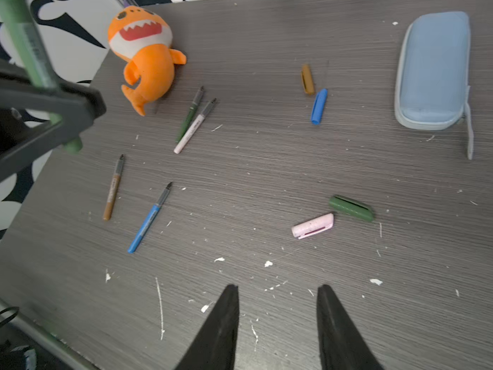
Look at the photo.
<question>In the camera image, if the gripper moves a little to the right, is it moving toward or away from the blue pen located at (150,218)?</question>
<answer>away from</answer>
<question>If the white-pink pen located at (195,126) is going to bump into the pink cap located at (313,225) by moving sideways, it has to move which way in the picture, left or right?</question>
<answer>right</answer>
<question>With image rows numbered from the top starting at zero, is the row number of the blue pen located at (150,218) larger than that of the white-pink pen located at (195,126)?</question>
<answer>yes</answer>
<question>Taking max over x of the image's centre point and the dark green cap located at (352,208), which would be picked, the centre or the object?</question>
<answer>the object</answer>
<question>Would cropping away the left half of the photo leave the blue pen located at (150,218) in it?</question>
<answer>no</answer>
<question>Which direction, left or right, would the pink cap located at (313,225) travel in this view if relocated farther from the gripper on the same side?</question>
<answer>right</answer>
